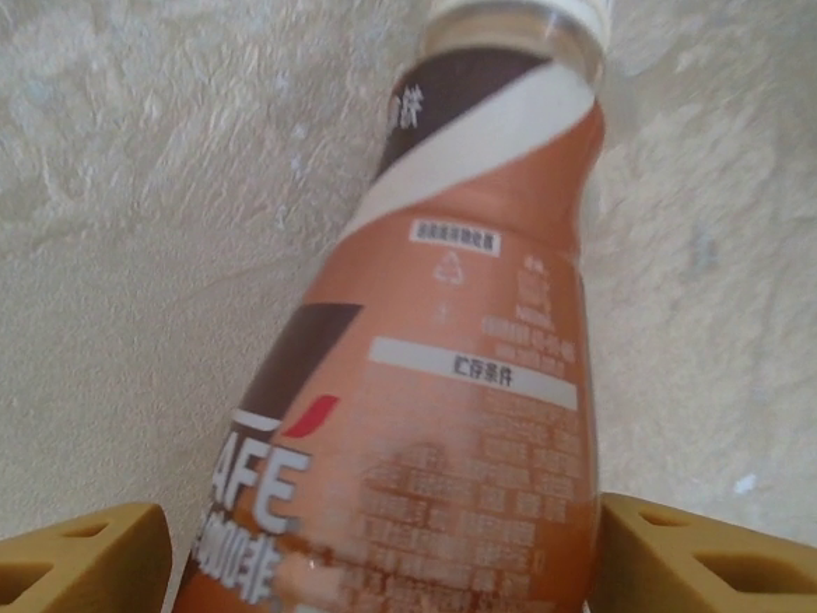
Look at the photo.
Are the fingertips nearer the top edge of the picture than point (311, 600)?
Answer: yes
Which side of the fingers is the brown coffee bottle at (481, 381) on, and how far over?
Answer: 0.014 m right
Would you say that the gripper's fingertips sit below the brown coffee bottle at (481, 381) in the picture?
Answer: yes
